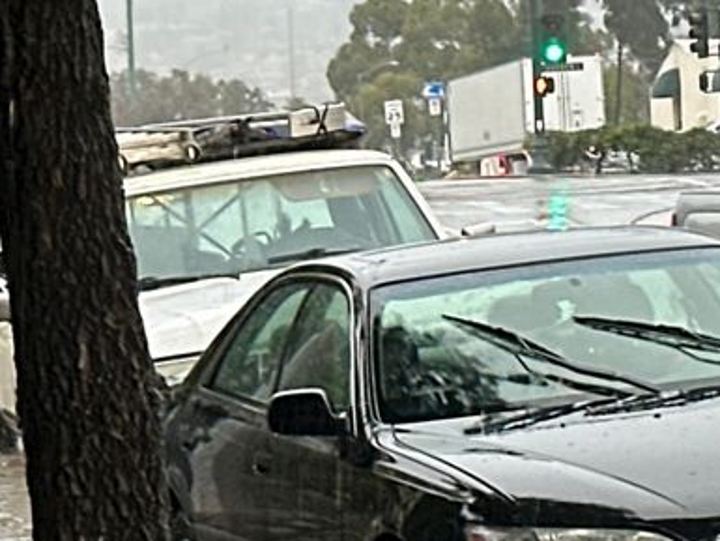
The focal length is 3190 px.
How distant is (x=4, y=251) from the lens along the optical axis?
8722mm

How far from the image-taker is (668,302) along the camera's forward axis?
35.5 ft

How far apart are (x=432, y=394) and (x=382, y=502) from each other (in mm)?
662

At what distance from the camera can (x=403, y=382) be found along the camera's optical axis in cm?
1038

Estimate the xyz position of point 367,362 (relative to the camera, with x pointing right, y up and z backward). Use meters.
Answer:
(0.02, -0.30, -10.47)

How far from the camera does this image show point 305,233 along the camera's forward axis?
16.8 metres

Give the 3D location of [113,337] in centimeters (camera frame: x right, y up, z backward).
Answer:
(-67, -18, -862)

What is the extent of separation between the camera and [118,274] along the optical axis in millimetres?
8624

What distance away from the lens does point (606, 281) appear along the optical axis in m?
10.9

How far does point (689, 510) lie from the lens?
8.98 metres

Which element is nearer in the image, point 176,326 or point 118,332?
point 118,332

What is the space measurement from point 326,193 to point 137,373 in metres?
8.09

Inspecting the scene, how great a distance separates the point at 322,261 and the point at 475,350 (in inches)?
44.3

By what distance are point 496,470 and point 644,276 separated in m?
1.75

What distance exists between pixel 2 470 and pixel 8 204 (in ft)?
31.9

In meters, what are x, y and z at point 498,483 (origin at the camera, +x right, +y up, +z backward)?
(0.40, -0.62, -9.26)

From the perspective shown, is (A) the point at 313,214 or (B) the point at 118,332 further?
(A) the point at 313,214

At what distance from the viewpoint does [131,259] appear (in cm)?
870

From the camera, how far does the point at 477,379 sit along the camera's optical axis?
10346mm

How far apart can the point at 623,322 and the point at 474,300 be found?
1.66ft
